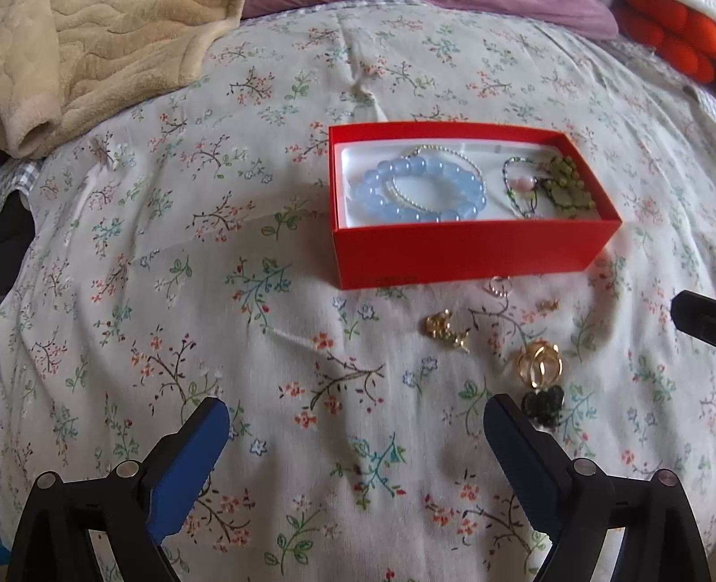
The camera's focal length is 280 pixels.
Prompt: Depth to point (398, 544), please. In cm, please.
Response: 13.4 centimetres

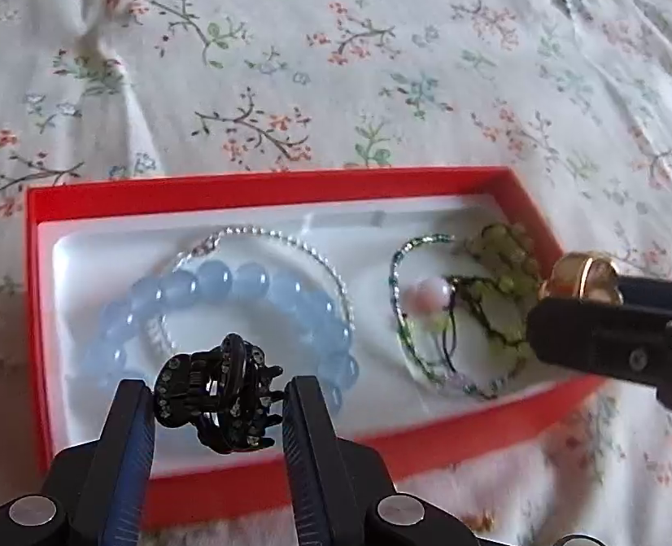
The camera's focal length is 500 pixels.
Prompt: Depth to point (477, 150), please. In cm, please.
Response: 29.9 centimetres

